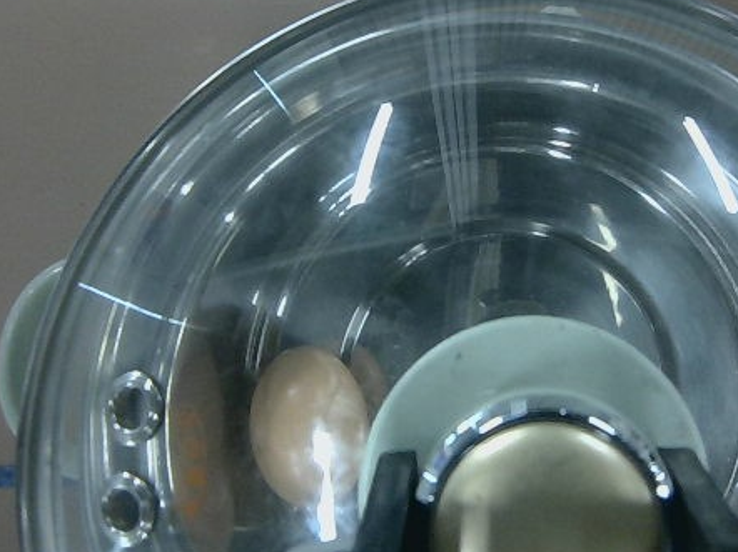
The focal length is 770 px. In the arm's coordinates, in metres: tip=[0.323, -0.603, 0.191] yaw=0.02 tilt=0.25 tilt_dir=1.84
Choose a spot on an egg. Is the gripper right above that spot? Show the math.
Egg: pixel (309, 426)
Where the gripper would land: (536, 498)
Offset right in the picture: about -0.064 m
Offset up in the picture: about 0.008 m
Picture right, in the arm's axes = (cos(yaw), sin(yaw)) = (cos(0.02), sin(0.02)) = (1.000, 0.020)
Picture up, in the arm's axes = (-sin(yaw), cos(yaw)) = (-0.020, 1.000)
Move = offset right * picture right + offset up * picture up = -0.064 * (1.000, 0.020) + 0.008 * (-0.020, 1.000) = (-0.064, 0.007) m
New position = tip + move = (0.323, -0.603) + (-0.064, 0.007) = (0.259, -0.596) m
Length of the move = sqrt((-0.064)^2 + 0.007^2) = 0.064 m
Lined up (within 0.02 m)? 0.064 >= 0.02, so no
